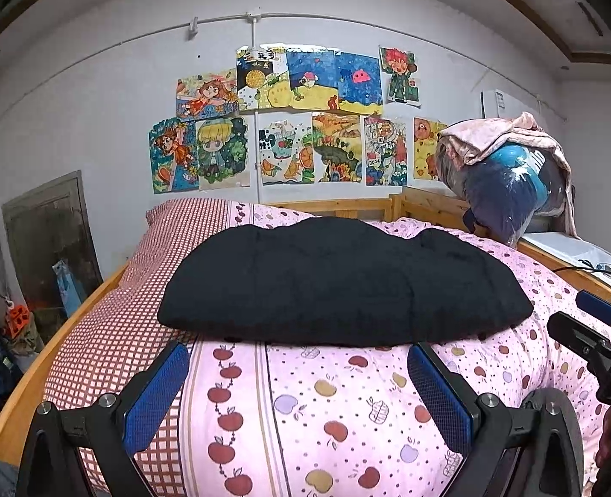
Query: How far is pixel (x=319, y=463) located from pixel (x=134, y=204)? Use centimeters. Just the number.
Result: 142.4
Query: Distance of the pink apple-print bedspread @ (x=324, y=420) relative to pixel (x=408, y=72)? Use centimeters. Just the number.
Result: 163.6
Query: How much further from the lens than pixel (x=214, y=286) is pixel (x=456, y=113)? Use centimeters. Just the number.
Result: 104.0
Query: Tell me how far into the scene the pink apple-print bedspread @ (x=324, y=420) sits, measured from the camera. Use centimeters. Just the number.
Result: 17.7
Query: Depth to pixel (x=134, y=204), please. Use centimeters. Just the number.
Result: 116.7
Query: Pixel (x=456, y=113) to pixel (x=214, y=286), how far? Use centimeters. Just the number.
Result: 172.3
